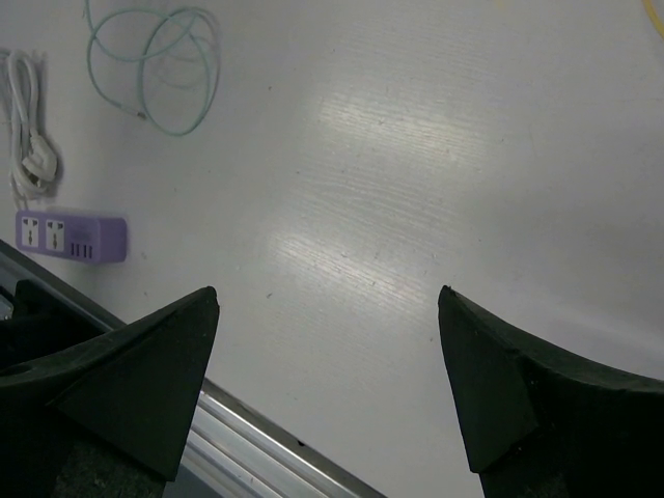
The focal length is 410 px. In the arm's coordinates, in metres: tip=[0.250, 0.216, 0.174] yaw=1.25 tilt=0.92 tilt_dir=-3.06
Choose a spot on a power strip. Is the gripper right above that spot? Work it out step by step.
Power strip: pixel (79, 238)
Going straight down, the gripper lands at: (439, 262)
Gap right in the picture ≈ -0.373 m
Gap up in the picture ≈ 0.014 m
Picture right, in the arm's axes = (cos(yaw), sin(yaw)) = (cos(1.25), sin(1.25)) = (0.315, 0.949)
Picture up, in the arm's axes = (-sin(yaw), cos(yaw)) = (-0.949, 0.315)
Move = gap right · picture right + gap up · picture up = -0.373 · (0.315, 0.949) + 0.014 · (-0.949, 0.315) = (-0.131, -0.350) m
Target = tip + move = (0.250, 0.216) + (-0.131, -0.350) = (0.119, -0.134) m
Distance to move = √((-0.131)² + (-0.350)²) = 0.374 m
Lined up (within 0.02 m)? 0.374 ≥ 0.02, so no
